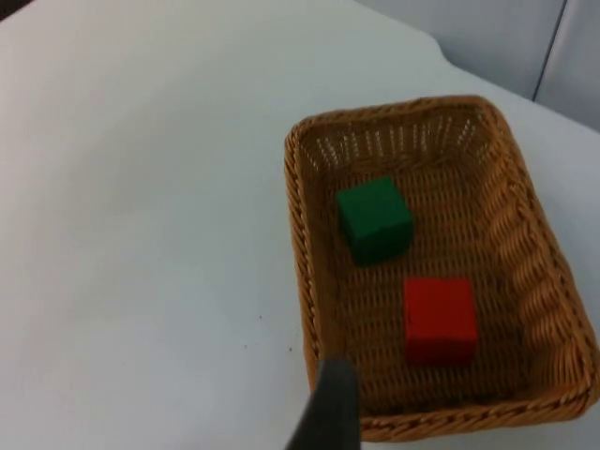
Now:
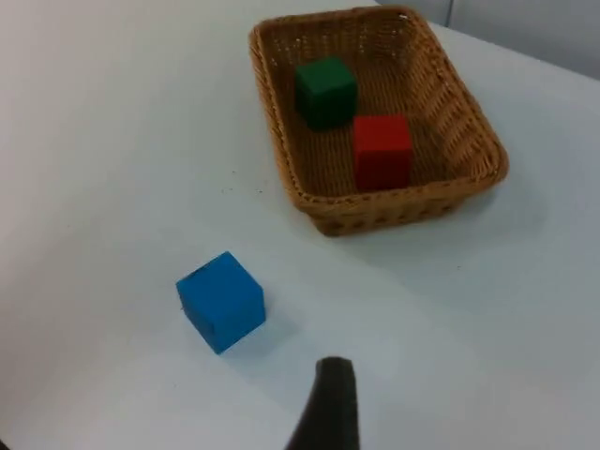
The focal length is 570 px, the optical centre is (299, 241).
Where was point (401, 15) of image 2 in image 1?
[476, 109]
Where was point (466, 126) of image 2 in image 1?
[551, 297]
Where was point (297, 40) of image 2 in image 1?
[345, 138]
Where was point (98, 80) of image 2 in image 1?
[117, 172]
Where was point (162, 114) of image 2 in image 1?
[184, 225]
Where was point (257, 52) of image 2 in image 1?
[292, 168]
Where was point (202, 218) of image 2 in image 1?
[218, 385]
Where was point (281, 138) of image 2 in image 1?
[312, 309]
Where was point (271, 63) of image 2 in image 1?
[311, 171]
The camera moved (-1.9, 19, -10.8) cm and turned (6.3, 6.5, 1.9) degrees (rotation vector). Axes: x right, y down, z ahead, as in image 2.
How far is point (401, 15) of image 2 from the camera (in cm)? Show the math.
Same point in image 1: (476, 109)
Lens distortion: small
Corrected for the turn = (476, 109) rotated by (-6.3, -6.5, -1.9) degrees = (401, 172)
Shift in y = 172 - 15 = 157 px
Pixels from centre = 172 - 241 = -69 px
Depth = (focal length · move down - pixels from centre · move ahead) / shift = (570 · 19 - (-69) · (-10.8)) / 157 = (10830 - 745.2) / 157 = 10084.8 / 157 = 64.2 cm
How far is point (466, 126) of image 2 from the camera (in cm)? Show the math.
Same point in image 1: (551, 297)
Lens distortion: small
Corrected for the turn = (551, 297) rotated by (-6.3, -6.5, -1.9) degrees = (483, 350)
Shift in y = 350 - 126 = 224 px
Pixels from centre = 350 - 241 = 109 px
Depth = (focal length · move down - pixels from centre · move ahead) / shift = (570 · 19 - 109 · (-10.8)) / 224 = (10830 - (-1177.2)) / 224 = 12007.2 / 224 = 53.6 cm
